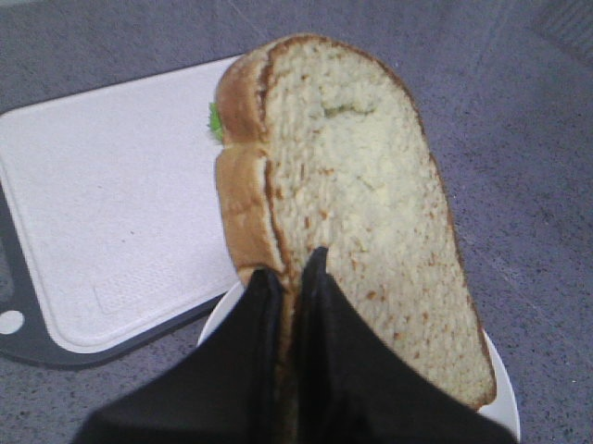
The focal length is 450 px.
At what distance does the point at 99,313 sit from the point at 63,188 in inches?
4.40

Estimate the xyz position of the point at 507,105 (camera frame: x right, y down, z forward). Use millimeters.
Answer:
(223, -102, 486)

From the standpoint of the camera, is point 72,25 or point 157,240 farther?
point 72,25

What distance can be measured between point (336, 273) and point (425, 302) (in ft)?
0.15

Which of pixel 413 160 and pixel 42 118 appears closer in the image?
pixel 413 160

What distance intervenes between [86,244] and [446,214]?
242 millimetres

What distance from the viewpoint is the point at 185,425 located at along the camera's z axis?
0.06m

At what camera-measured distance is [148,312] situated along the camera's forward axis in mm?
285

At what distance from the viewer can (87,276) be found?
29.7cm

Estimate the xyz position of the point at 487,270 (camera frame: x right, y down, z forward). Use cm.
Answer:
(14.3, 5.2, 34.2)

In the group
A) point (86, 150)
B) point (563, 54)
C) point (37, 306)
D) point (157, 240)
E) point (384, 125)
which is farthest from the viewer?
point (563, 54)

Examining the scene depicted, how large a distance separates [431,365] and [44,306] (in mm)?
235

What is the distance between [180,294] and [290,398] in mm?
201

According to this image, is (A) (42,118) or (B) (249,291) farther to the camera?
(A) (42,118)

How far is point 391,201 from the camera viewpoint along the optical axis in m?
0.16

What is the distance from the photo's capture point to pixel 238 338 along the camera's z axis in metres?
0.09

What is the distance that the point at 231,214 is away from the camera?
12.9 cm

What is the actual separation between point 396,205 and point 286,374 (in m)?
0.08

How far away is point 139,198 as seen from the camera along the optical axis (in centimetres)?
34.3

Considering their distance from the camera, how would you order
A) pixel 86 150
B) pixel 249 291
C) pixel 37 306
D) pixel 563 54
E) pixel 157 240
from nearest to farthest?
1. pixel 249 291
2. pixel 37 306
3. pixel 157 240
4. pixel 86 150
5. pixel 563 54

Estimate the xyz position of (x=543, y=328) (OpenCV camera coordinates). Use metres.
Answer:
(0.169, 0.088, 0.315)

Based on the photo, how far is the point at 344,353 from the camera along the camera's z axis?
8.0 centimetres

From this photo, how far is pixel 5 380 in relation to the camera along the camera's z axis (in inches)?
10.11
